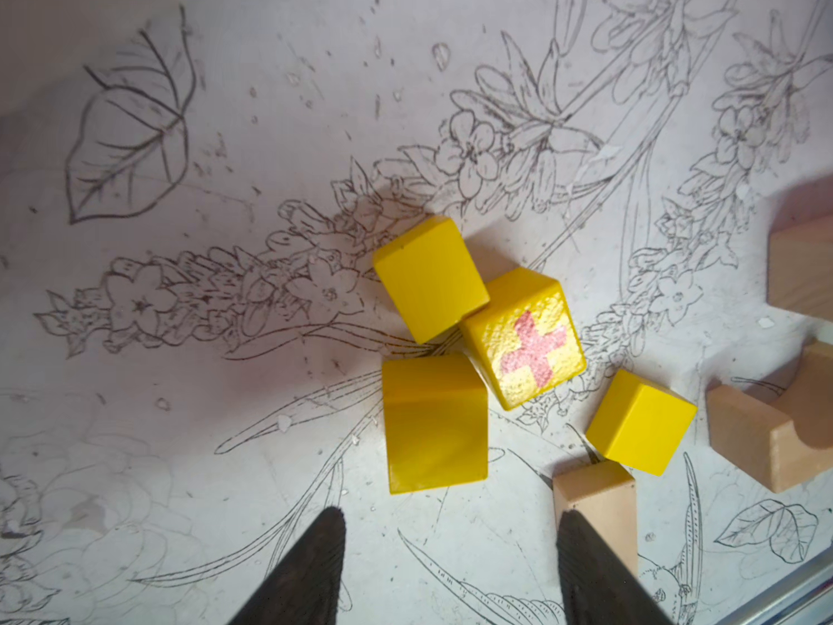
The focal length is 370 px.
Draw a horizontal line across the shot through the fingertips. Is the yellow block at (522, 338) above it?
Yes.
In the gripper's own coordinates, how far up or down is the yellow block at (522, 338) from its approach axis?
Up by 3.5 cm.
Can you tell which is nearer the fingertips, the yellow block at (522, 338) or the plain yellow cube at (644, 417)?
The yellow block.
